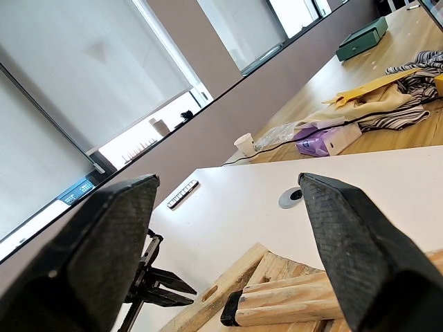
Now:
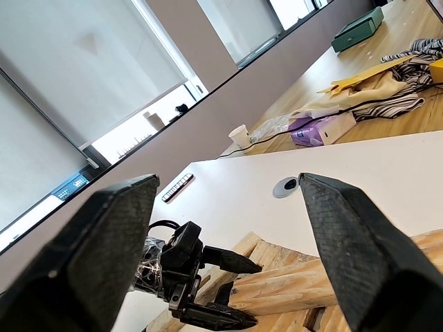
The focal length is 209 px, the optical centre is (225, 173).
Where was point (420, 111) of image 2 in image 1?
[426, 124]
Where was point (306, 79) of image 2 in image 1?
[311, 88]
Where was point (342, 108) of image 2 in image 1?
[347, 120]
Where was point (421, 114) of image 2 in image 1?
[426, 127]
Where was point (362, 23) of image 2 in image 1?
[366, 33]
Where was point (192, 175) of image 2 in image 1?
[198, 182]
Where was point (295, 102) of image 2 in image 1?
[299, 111]
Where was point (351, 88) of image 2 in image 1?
[356, 99]
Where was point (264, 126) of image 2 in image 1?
[269, 134]
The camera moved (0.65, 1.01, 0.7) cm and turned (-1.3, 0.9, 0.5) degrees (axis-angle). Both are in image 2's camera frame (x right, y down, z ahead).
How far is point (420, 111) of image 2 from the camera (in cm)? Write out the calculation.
Same point in image 1: (426, 124)
Lens distortion: small
Without the rotation = (426, 124) rotated by (1.3, -0.9, -0.5) degrees = (420, 118)
Shift in y = 118 - 111 = 7 px, too small to triangulate
Depth ≈ 38.5 cm
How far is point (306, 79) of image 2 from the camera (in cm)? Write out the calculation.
Same point in image 1: (311, 88)
Lens distortion: small
Without the rotation = (311, 88) rotated by (1.3, -0.9, -0.5) degrees = (307, 82)
Shift in y = 82 - 79 = 3 px, too small to triangulate
Depth ≈ 106.2 cm
